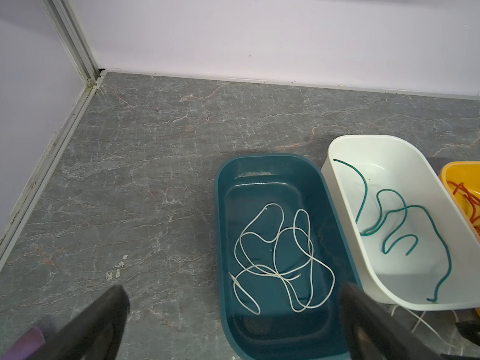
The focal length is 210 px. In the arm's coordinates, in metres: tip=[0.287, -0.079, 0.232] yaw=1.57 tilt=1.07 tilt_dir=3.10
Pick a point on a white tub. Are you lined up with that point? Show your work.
White tub: pixel (398, 278)
Where the gripper would land if lowered straight down: (213, 323)
Error right in the image ~ 0.270 m
Error up in the image ~ 0.050 m
Image right, in the arm's axes = (cos(yaw), sin(yaw)) = (cos(1.57), sin(1.57)) = (0.001, 1.000)
Image up, in the arm's axes = (-sin(yaw), cos(yaw)) = (-1.000, 0.001)
Move = error right * image right + error up * image up = 0.270 * (0.001, 1.000) + 0.050 * (-1.000, 0.001) = (-0.050, 0.270) m
Goal = tip + move = (0.287, -0.079) + (-0.050, 0.270) = (0.237, 0.191) m
Distance to move = sqrt((-0.050)**2 + 0.270**2) = 0.275 m
Lined up (within 0.02 m)? 0.275 >= 0.02, so no
